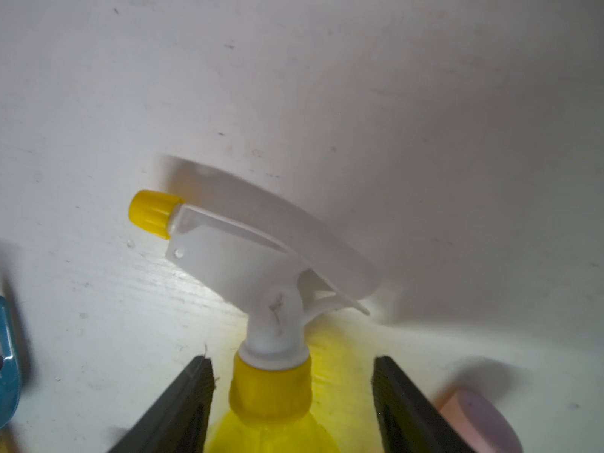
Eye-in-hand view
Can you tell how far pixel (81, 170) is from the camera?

Around 97 mm.

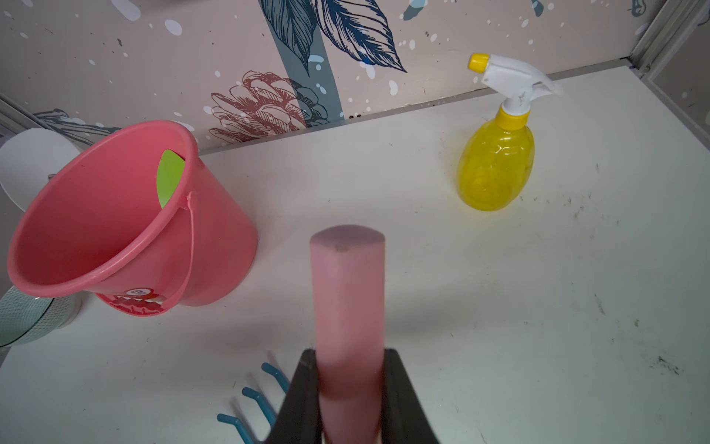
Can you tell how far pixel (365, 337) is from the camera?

Around 76 mm.

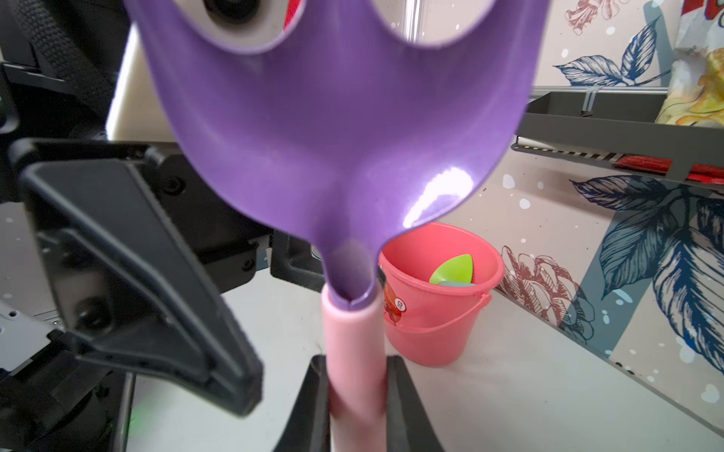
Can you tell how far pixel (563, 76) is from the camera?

Around 489 mm.

